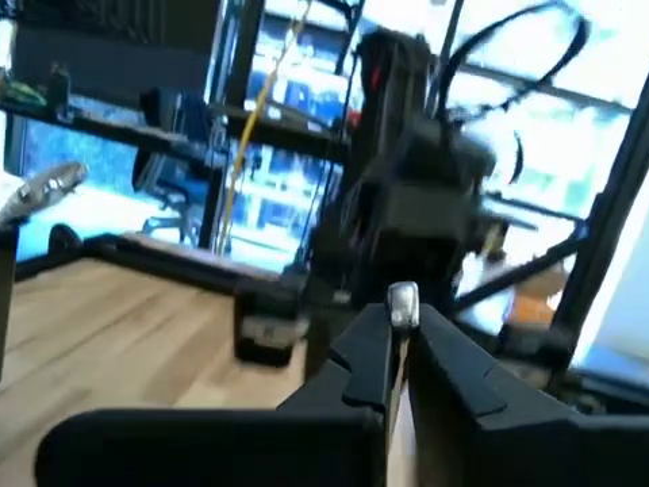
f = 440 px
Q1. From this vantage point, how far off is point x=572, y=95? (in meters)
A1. 2.965 m.

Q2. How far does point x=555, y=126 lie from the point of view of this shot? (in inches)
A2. Its depth is about 119.6 in.

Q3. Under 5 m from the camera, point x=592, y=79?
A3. Yes.

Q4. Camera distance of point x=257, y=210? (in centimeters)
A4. Looks like 339.1 cm.

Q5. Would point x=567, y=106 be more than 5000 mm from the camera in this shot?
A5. No.

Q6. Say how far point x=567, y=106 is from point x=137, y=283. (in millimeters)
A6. Straight line: 3250 mm.

